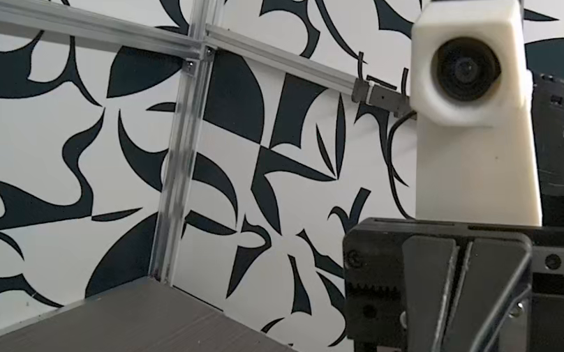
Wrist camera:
camera to the surface at (455, 51) distance pls
(1) 13.5 centimetres
(2) 8.4 centimetres
Answer: (1)
Estimate the distance between the camera and the surface at (444, 142).
(1) 9.0 centimetres
(2) 16.0 centimetres
Answer: (2)
How much farther than the surface at (509, 157) is the surface at (165, 70) from the camera?
(1) 76.8 centimetres
(2) 114.0 centimetres
(3) 51.8 centimetres
(4) 169.0 centimetres
Answer: (1)
Seen from the camera, which is farther off, the surface at (339, 106) or the surface at (558, 268)?
(1) the surface at (558, 268)
(2) the surface at (339, 106)
Answer: (2)
